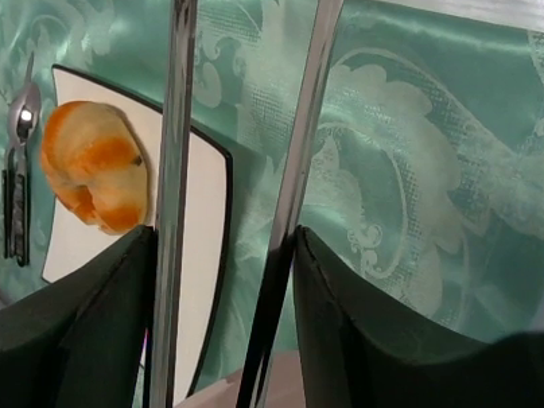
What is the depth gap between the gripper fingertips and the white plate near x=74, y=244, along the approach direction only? Roughly 175mm ahead of the tips.
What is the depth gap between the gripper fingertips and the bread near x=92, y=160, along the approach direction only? Roughly 164mm ahead of the tips.
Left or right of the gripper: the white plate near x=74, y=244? My answer: left.
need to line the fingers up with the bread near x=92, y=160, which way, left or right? Pretty sure it's left.
